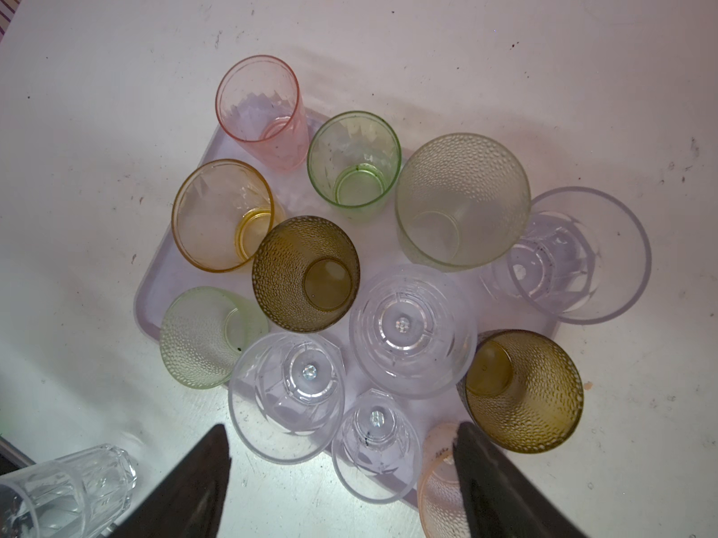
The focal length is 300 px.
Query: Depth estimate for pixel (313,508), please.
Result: Approximately 285 millimetres
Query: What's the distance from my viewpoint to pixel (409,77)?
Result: Approximately 330 millimetres
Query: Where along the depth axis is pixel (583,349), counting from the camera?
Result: Approximately 284 millimetres
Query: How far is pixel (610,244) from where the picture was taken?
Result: Approximately 221 millimetres
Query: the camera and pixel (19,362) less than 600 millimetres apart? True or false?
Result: True
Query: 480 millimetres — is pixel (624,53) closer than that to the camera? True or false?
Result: True
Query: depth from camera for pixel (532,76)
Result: Approximately 320 millimetres
